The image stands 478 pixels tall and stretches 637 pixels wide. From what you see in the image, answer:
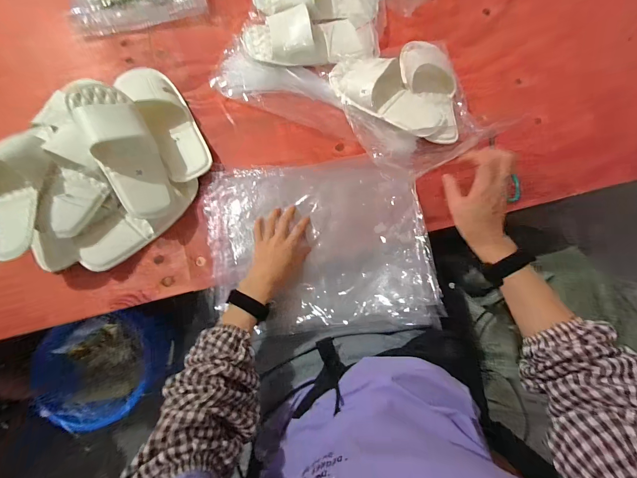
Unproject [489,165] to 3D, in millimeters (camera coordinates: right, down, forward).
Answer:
(227, -98, 372)

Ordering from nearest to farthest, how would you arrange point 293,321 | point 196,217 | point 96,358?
point 293,321
point 196,217
point 96,358

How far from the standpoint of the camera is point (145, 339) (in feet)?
2.617

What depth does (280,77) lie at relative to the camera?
556 mm

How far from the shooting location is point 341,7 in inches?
23.79

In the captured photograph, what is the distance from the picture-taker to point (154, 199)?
18.79 inches

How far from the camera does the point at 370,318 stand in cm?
46.4

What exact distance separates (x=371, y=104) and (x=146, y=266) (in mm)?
509

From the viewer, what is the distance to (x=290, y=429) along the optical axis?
378mm

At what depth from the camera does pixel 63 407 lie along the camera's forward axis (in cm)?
65.6

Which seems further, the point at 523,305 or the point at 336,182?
the point at 336,182

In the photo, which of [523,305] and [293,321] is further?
[293,321]

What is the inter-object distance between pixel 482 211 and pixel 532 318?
15.3 centimetres

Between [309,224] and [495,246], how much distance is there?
0.983 feet

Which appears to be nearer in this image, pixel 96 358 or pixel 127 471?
pixel 127 471

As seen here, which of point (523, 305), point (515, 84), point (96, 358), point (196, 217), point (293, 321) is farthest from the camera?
point (96, 358)

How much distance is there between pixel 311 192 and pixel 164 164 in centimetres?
26.7

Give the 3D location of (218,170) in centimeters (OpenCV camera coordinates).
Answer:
(-19.1, -13.1, 52.8)

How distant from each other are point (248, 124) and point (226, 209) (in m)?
0.178

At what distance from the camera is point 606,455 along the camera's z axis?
0.822 ft

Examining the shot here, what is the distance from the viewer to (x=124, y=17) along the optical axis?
0.573m

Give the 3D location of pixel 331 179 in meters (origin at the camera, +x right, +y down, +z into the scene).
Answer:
(0.026, -0.113, 0.533)

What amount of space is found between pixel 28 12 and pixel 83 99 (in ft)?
2.082
